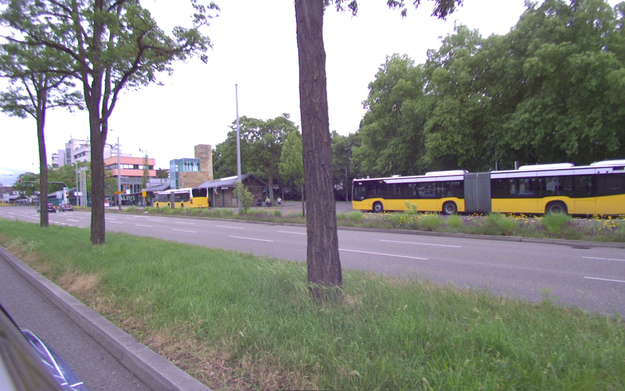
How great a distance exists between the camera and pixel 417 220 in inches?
606

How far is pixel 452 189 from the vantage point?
2498 centimetres

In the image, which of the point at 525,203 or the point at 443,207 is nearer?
the point at 525,203

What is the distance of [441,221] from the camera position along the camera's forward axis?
14539mm

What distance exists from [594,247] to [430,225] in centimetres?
558

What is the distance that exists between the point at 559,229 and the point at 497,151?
558 inches

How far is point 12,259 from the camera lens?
27.2 feet

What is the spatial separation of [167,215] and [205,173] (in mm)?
30060

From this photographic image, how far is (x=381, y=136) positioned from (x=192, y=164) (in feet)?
138

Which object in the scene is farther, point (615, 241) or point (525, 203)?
point (525, 203)

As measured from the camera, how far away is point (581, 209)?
1773 centimetres

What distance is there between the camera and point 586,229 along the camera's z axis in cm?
1093

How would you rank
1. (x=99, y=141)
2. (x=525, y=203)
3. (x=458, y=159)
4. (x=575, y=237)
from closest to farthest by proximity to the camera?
(x=99, y=141)
(x=575, y=237)
(x=525, y=203)
(x=458, y=159)

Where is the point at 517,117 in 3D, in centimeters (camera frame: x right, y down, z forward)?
(1361, -486, 2106)

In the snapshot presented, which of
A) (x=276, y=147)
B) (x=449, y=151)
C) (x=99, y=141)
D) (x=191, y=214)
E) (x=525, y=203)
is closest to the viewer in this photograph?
(x=99, y=141)

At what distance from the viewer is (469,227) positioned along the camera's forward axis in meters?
13.4

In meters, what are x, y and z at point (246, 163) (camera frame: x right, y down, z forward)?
(-8.11, -4.02, 43.41)

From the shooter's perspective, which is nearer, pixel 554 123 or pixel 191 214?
pixel 554 123

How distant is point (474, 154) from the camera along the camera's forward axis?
2493 centimetres

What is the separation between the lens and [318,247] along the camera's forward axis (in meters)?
10.6

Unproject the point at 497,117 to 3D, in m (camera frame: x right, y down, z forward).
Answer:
(14.05, -5.52, 24.05)

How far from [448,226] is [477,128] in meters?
15.6

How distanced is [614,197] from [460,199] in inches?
302
